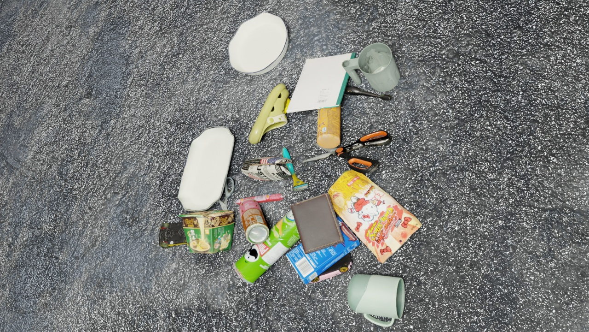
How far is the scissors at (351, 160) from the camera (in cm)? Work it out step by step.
Edge pixels: (306, 161), (383, 130)
True size parallel to the image plane ~ 20.4 cm
Size in the image = sqrt((383 - 306)**2 + (161 - 130)**2) = 83 px
Focal length ~ 420 px
Distance = focal length * true size / size in the image = 420 * 20.4 / 83 = 103.2 cm
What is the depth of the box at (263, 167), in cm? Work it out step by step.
Edge pixels: (241, 170), (290, 170)
True size parallel to the image plane ~ 13.0 cm
Size in the image = 290 - 241 = 49 px
Distance = focal length * true size / size in the image = 420 * 13.0 / 49 = 111.4 cm
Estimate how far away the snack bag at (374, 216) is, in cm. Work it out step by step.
Edge pixels: (337, 178), (403, 244)
True size parallel to the image plane ~ 21.5 cm
Size in the image = sqrt((403 - 337)**2 + (244 - 178)**2) = 93 px
Distance = focal length * true size / size in the image = 420 * 21.5 / 93 = 97.1 cm
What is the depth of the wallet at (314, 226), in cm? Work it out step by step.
Edge pixels: (309, 198), (325, 248)
True size parallel to the image plane ~ 12.0 cm
Size in the image = sqrt((325 - 309)**2 + (248 - 198)**2) = 52 px
Distance = focal length * true size / size in the image = 420 * 12.0 / 52 = 96.9 cm
